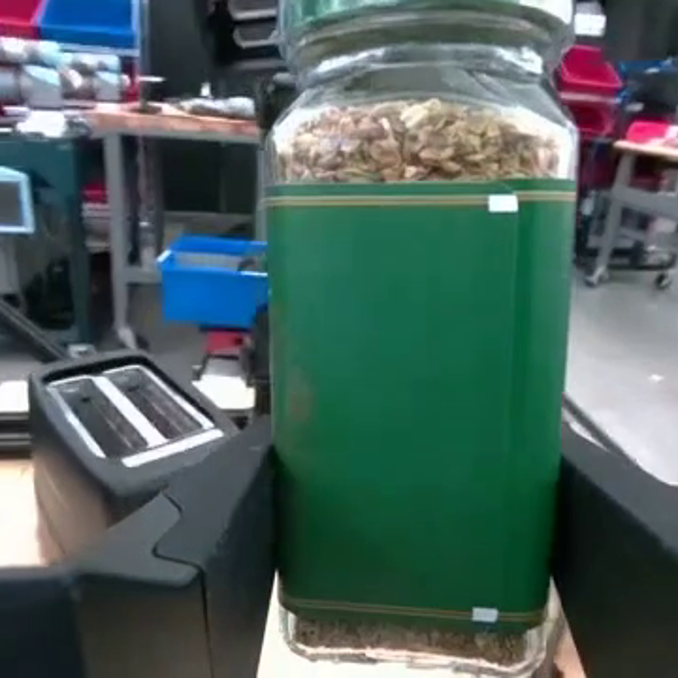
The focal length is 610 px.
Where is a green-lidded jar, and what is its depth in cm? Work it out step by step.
Location: (422, 138)
Edge pixels: (272, 329), (565, 338)
Size in pixels = √((565 − 272)² + (338 − 329)²) = 293 px
Actual size ≈ 4.1 cm
Depth = focal length × actual size ÷ size in pixels = 610 × 4.1 ÷ 293 = 8.5 cm
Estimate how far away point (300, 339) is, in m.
0.086
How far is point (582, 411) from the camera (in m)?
2.539
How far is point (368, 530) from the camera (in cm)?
8.7
